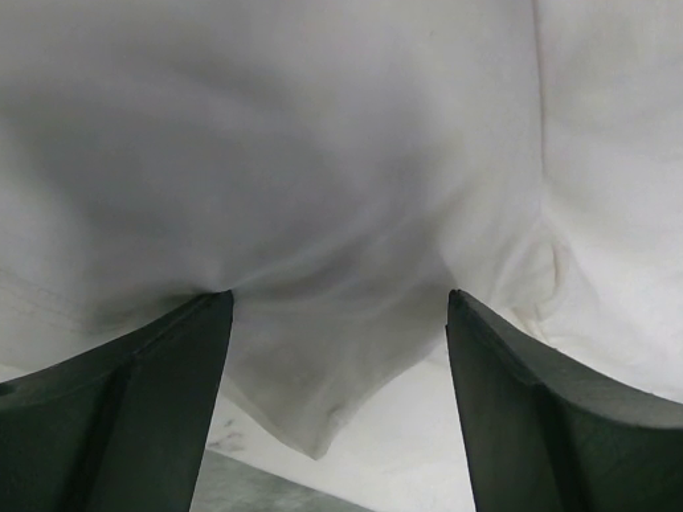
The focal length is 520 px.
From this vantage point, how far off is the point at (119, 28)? Approximately 8.7 centimeters.
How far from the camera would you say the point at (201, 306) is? Approximately 12.8 centimeters.
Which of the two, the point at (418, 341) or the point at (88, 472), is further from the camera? The point at (418, 341).
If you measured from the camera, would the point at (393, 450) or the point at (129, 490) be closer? The point at (129, 490).
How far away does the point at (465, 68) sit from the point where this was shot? Approximately 11.6 centimeters.
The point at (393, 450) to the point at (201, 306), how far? Approximately 15.7 centimeters.
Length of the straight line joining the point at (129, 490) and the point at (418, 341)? Approximately 10.7 centimeters.
